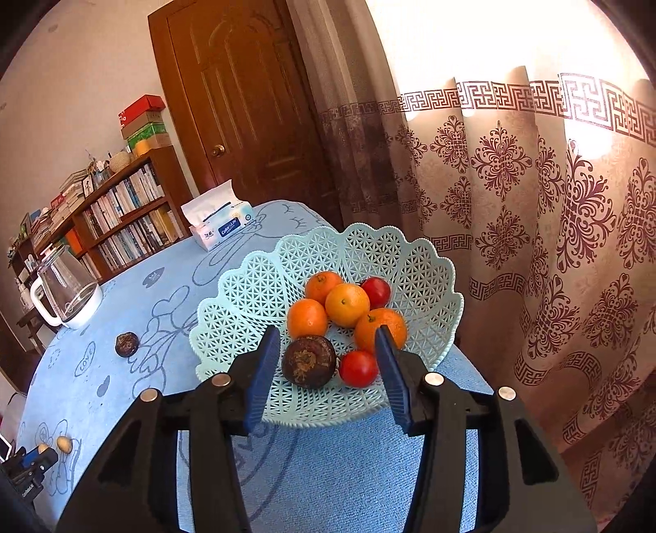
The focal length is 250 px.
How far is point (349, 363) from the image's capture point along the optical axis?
16.4 cm

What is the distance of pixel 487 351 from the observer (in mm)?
577

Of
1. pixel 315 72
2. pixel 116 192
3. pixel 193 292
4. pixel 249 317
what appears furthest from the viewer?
pixel 116 192

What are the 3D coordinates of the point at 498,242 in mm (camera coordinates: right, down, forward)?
(347, -53, 417)

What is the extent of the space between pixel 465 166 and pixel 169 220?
1.369 metres

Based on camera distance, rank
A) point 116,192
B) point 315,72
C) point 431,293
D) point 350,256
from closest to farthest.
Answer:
point 431,293 → point 350,256 → point 315,72 → point 116,192

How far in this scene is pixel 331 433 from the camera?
0.142m

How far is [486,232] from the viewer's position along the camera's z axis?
0.407m

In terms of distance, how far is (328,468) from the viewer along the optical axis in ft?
0.394

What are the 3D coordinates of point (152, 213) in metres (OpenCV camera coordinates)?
(-0.963, -0.309, 1.142)

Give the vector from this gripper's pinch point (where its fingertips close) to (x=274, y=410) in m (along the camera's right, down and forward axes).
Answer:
(-0.034, 0.054, 0.011)

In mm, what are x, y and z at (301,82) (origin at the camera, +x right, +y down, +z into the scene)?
(-129, -994, 1071)

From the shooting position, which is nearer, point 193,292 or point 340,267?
point 340,267

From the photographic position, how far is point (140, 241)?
122.5 centimetres

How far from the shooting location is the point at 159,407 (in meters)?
0.057

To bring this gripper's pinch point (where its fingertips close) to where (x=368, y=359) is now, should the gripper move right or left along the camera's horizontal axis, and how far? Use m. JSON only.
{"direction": "right", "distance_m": 0.028}

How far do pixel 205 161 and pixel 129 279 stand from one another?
996 millimetres

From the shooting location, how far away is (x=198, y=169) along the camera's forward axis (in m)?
1.243

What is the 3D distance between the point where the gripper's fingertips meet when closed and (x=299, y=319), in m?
0.073

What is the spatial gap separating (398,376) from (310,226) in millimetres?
362

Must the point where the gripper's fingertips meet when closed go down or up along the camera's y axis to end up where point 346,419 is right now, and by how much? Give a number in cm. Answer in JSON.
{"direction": "down", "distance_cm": 3.6}

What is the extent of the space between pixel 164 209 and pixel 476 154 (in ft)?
4.560

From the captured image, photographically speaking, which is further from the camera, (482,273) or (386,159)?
(386,159)

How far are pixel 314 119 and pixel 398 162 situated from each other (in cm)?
62.7

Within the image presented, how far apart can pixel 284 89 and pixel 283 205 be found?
3.198ft

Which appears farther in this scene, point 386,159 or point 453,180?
point 386,159

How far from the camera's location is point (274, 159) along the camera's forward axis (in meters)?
1.282
